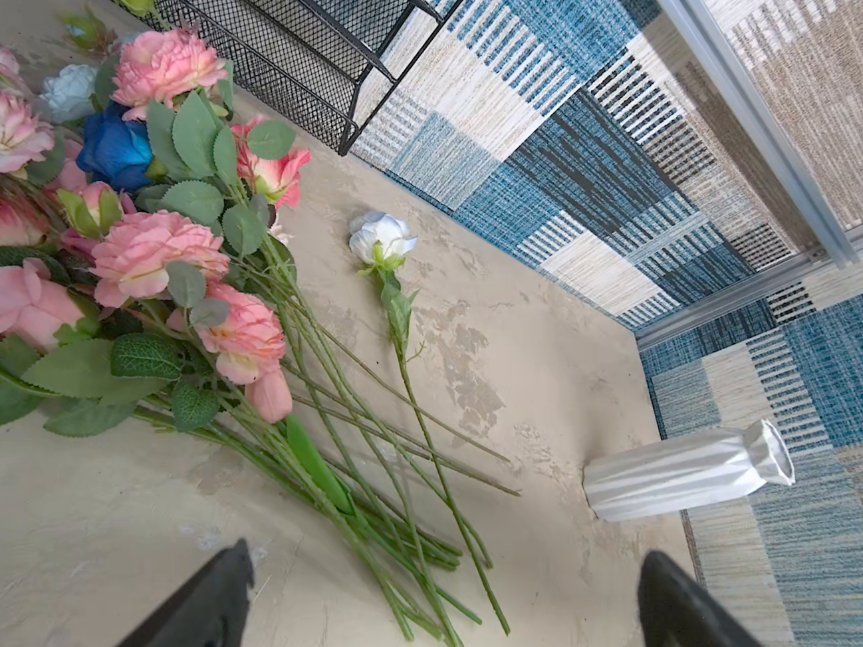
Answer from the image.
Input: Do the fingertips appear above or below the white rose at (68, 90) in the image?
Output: below
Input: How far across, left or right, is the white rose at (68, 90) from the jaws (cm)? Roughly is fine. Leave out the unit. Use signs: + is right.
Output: -28
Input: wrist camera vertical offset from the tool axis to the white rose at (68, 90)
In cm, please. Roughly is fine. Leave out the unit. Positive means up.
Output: 8
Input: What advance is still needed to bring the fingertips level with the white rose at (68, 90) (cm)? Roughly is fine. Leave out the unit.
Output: 32
